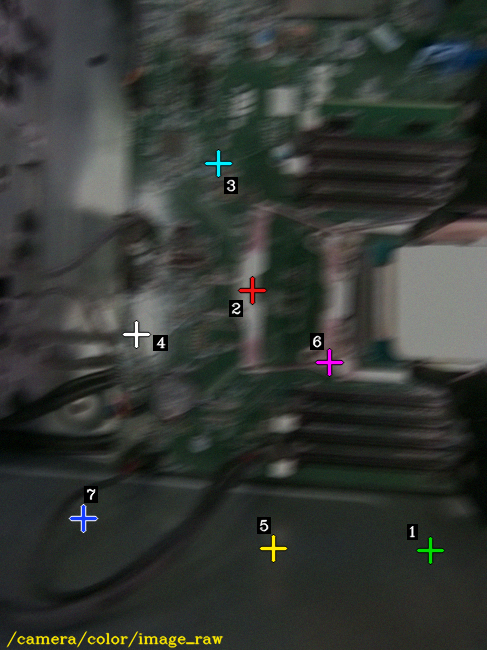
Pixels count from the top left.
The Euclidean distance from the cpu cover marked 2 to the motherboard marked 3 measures 8.6 cm.
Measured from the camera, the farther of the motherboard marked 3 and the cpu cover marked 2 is the motherboard.
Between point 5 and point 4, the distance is 11.5 cm.
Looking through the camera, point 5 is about 14.4 cm away.
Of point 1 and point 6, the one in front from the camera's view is point 1.
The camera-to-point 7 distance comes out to 15.7 cm.
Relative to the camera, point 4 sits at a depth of 20.0 cm.
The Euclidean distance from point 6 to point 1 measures 8.4 cm.
